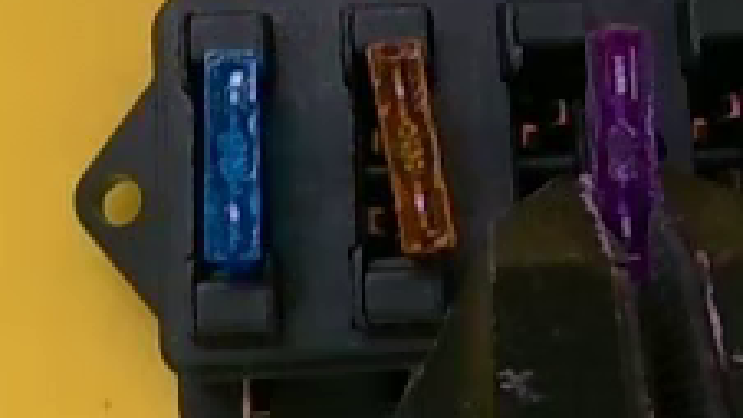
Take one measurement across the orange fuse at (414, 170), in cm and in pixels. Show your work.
Real span: about 2.0 cm
Endpoints: (390, 42), (430, 255)
Span in pixels = sqrt((430 - 390)^2 + (255 - 42)^2) = 217 px
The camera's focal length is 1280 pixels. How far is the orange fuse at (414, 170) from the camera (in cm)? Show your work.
Depth = focal length * real span / span in pixels = 1280 * 2.0 / 217 = 11.8 cm
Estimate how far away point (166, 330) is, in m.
0.117
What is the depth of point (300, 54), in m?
0.121
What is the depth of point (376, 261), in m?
0.118
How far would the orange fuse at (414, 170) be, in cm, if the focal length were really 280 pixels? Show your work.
Depth = focal length * real span / span in pixels = 280 * 2.0 / 217 = 2.6 cm
